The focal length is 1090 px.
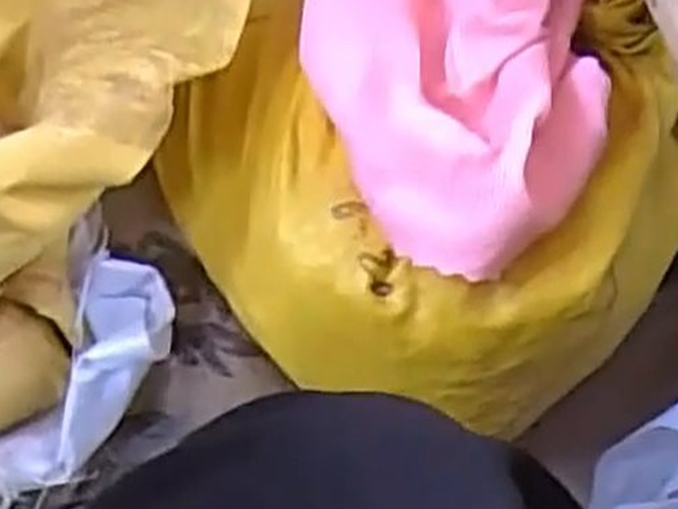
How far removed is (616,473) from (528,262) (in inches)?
7.53

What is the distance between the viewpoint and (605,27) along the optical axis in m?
0.595

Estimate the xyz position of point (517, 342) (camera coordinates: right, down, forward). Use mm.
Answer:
(84, 41, 507)

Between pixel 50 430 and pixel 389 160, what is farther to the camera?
pixel 50 430

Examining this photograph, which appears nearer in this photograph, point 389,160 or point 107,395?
point 389,160

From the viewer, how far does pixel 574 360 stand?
0.541 meters

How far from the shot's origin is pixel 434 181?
496mm

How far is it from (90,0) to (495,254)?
24.1cm

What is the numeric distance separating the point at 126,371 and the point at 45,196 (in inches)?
5.62

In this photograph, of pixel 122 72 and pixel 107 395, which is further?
pixel 107 395

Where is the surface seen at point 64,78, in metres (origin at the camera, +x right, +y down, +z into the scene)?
(-0.121, -0.079, 0.497)

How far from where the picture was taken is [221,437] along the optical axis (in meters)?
0.385

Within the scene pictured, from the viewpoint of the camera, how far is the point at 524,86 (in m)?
0.525

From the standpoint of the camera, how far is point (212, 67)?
0.531 meters

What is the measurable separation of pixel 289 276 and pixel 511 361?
115 millimetres

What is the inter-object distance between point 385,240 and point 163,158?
0.455 ft

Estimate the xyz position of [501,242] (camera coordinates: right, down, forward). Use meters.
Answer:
(0.073, -0.005, 0.487)

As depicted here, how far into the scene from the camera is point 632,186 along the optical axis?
536 mm

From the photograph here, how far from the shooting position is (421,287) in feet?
1.667

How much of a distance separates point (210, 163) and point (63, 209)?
3.91 inches

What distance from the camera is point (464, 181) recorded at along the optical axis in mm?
491
